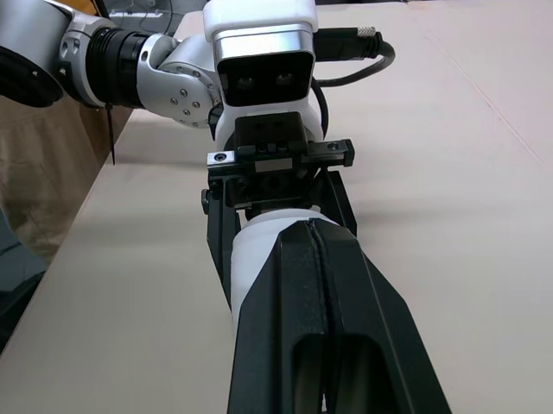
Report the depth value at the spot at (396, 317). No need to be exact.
6cm
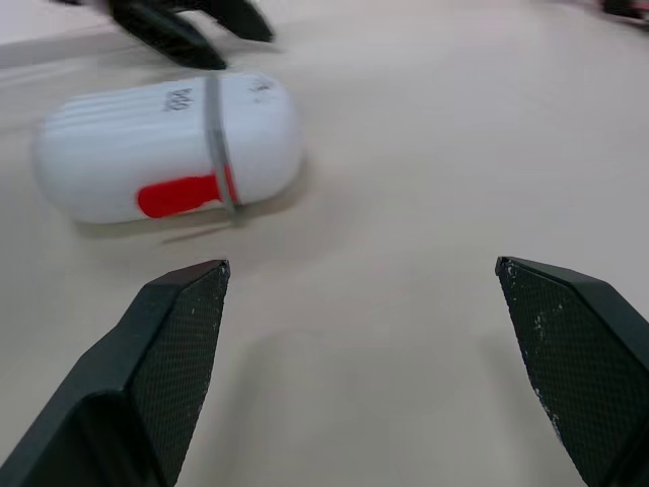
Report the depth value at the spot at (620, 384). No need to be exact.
6cm
